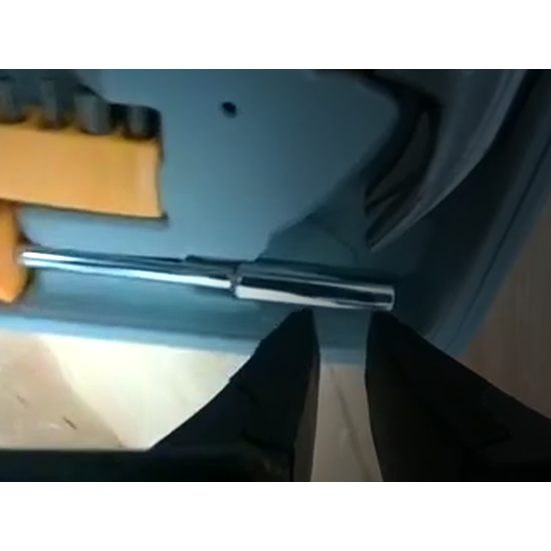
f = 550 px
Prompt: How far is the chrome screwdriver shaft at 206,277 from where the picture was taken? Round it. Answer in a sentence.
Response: Along the camera's viewing axis, the chrome screwdriver shaft at 206,277 is 12 cm out.

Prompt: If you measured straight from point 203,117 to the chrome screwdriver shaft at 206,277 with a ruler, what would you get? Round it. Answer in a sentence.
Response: The Euclidean distance from point 203,117 to the chrome screwdriver shaft at 206,277 measures 4 cm.

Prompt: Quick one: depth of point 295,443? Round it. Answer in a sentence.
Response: Point 295,443 sits 6 cm from the camera.

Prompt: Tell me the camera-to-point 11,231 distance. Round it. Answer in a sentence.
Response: Point 11,231 has a depth from the camera of 12 cm.

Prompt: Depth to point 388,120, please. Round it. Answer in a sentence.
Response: The distance between the lens and point 388,120 is 9 cm.

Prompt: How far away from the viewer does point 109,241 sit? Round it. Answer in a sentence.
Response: Looking through the camera, point 109,241 is about 12 cm away.

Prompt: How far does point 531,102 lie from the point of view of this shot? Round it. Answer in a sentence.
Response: Looking through the camera, point 531,102 is about 9 cm away.

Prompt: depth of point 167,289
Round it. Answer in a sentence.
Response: Relative to the camera, point 167,289 sits at a depth of 13 cm.

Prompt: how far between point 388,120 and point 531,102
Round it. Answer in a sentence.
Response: Between point 388,120 and point 531,102, the distance is 2 cm.

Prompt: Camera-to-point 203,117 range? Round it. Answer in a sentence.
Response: Along the camera's viewing axis, point 203,117 is 9 cm out.

